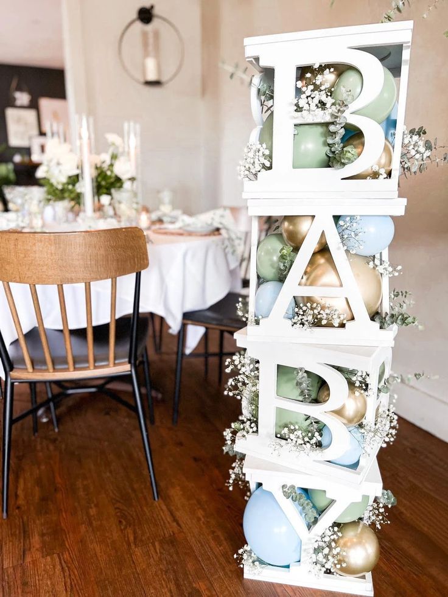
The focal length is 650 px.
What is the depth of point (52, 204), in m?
2.321
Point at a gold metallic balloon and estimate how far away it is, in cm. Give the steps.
Location: (331, 278)
Edge pixels: (304, 273), (381, 294)
Span in the image = √((381 − 304)² + (294 − 273)²) = 80 px
Physical span ≈ 16.0 cm
Depth = focal length × physical span ÷ span in the image = 650 × 16.0 ÷ 80 = 130.0 cm
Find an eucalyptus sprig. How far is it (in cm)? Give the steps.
Location: (338, 134)
Edge pixels: (339, 169), (346, 90)
Span in the image = √((346 − 339)² + (169 − 90)²) = 79 px
Physical span ≈ 14.7 cm
Depth = focal length × physical span ÷ span in the image = 650 × 14.7 ÷ 79 = 120.9 cm
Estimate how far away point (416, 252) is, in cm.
207.7
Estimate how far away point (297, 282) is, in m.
1.304
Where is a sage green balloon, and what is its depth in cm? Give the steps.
Location: (302, 143)
Edge pixels: (261, 129), (327, 156)
Span in the image = √((327 − 261)² + (156 − 129)²) = 71 px
Physical span ≈ 13.8 cm
Depth = focal length × physical span ÷ span in the image = 650 × 13.8 ÷ 71 = 126.3 cm
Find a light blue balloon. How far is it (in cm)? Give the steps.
Location: (270, 530)
Edge pixels: (253, 492), (287, 565)
Span in the image = √((287 − 253)² + (565 − 492)²) = 81 px
Physical span ≈ 17.1 cm
Depth = focal length × physical span ÷ span in the image = 650 × 17.1 ÷ 81 = 137.2 cm
